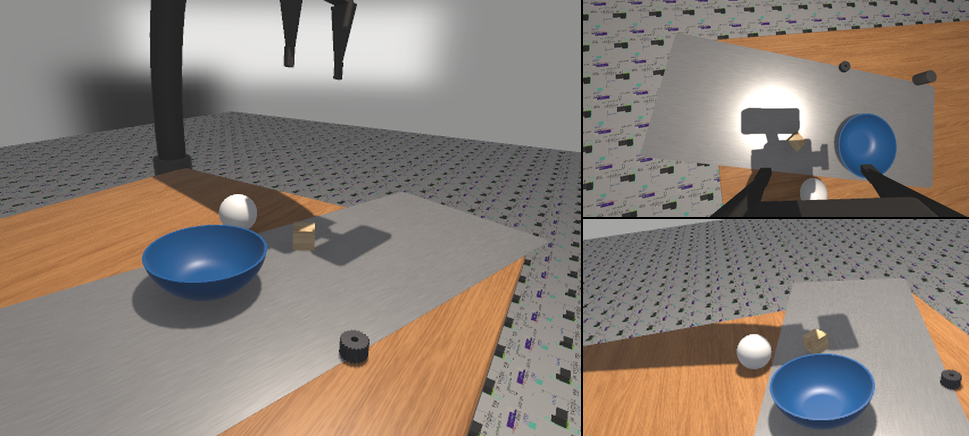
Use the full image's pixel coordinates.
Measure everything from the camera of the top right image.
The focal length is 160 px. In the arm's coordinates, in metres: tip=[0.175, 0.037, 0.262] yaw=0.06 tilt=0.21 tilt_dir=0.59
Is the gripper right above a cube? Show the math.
Cube: pixel (796, 141)
Spot straight below the gripper: (791, 141)
Error right in the picture ≈ 0.010 m
Error up in the picture ≈ -0.002 m
Picture right, in the arm's axes = (cos(yaw), sin(yaw)) = (cos(0.06), sin(0.06)) = (0.998, 0.060)
Picture up, in the arm's axes = (-sin(yaw), cos(yaw)) = (-0.060, 0.998)
Move = error right * picture right + error up * picture up = 0.010 * (0.998, 0.060) + (-0.002) * (-0.060, 0.998) = (0.010, -0.001) m
Goal = tip + move = (0.175, 0.037) + (0.010, -0.001) = (0.185, 0.036) m
Length of the move = sqrt(0.010^2 + (-0.001)^2) = 0.010 m
Lined up (within 0.02 m)? 0.010 < 0.02, so yes
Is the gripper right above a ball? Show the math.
Ball: pixel (813, 190)
Spot straight below the gripper: (791, 141)
Error right in the picture ≈ 0.036 m
Error up in the picture ≈ -0.092 m
Picture right, in the arm's axes = (cos(yaw), sin(yaw)) = (cos(0.06), sin(0.06)) = (0.998, 0.060)
Picture up, in the arm's axes = (-sin(yaw), cos(yaw)) = (-0.060, 0.998)
Move = error right * picture right + error up * picture up = 0.036 * (0.998, 0.060) + (-0.092) * (-0.060, 0.998) = (0.041, -0.090) m
Goal = tip + move = (0.175, 0.037) + (0.041, -0.090) = (0.216, -0.053) m
Length of the move = sqrt(0.041^2 + (-0.090)^2) = 0.099 m
Lined up (within 0.02 m)? 0.099 >= 0.02, so no
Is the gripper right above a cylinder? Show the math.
Cylinder: pixel (924, 78)
Spot straight below the gripper: (791, 141)
Error right in the picture ≈ 0.339 m
Error up in the picture ≈ 0.134 m
Picture right, in the arm's axes = (cos(yaw), sin(yaw)) = (cos(0.06), sin(0.06)) = (0.998, 0.060)
Picture up, in the arm's axes = (-sin(yaw), cos(yaw)) = (-0.060, 0.998)
Move = error right * picture right + error up * picture up = 0.339 * (0.998, 0.060) + 0.134 * (-0.060, 0.998) = (0.330, 0.154) m
Goal = tip + move = (0.175, 0.037) + (0.330, 0.154) = (0.505, 0.191) m
Length of the move = sqrt(0.330^2 + 0.154^2) = 0.364 m
Lined up (within 0.02 m)? 0.364 >= 0.02, so no
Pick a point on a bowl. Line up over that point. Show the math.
Bowl: pixel (867, 143)
Spot straight below the gripper: (791, 141)
Error right in the picture ≈ 0.186 m
Error up in the picture ≈ -0.020 m
Picture right, in the arm's axes = (cos(yaw), sin(yaw)) = (cos(0.06), sin(0.06)) = (0.998, 0.060)
Picture up, in the arm's axes = (-sin(yaw), cos(yaw)) = (-0.060, 0.998)
Move = error right * picture right + error up * picture up = 0.186 * (0.998, 0.060) + (-0.020) * (-0.060, 0.998) = (0.187, -0.009) m
Goal = tip + move = (0.175, 0.037) + (0.187, -0.009) = (0.362, 0.028) m
Length of the move = sqrt(0.187^2 + (-0.009)^2) = 0.187 m
Lined up already (within 0.02 m)? 0.187 >= 0.02, so no
